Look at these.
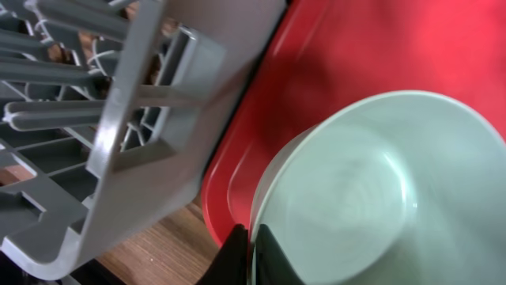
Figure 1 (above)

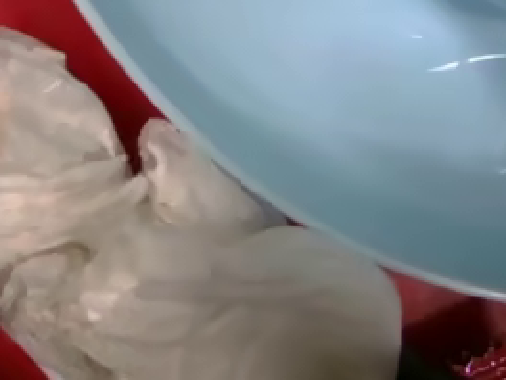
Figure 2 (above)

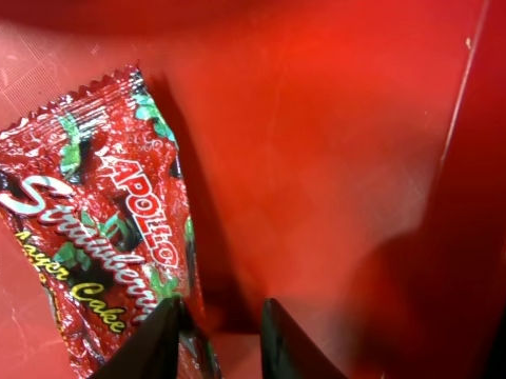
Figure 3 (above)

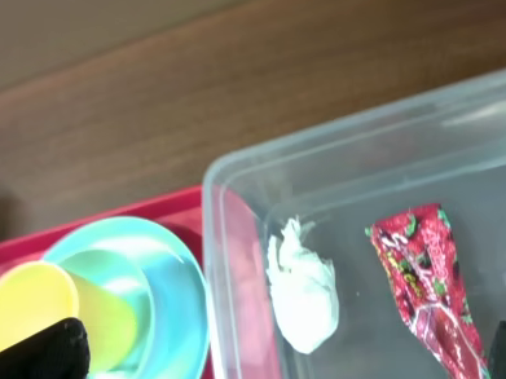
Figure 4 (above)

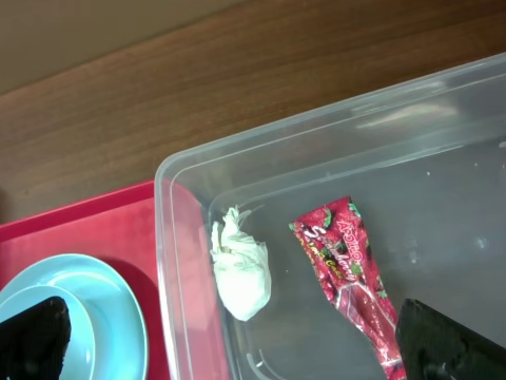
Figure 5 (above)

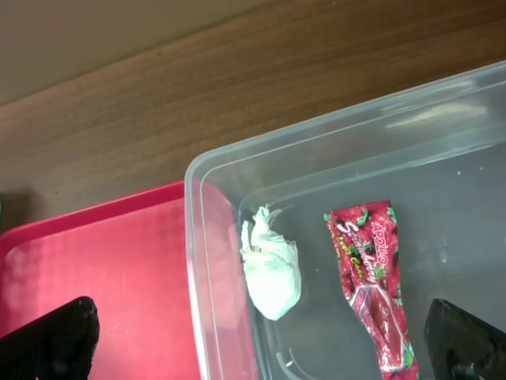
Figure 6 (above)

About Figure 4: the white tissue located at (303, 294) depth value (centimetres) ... 27
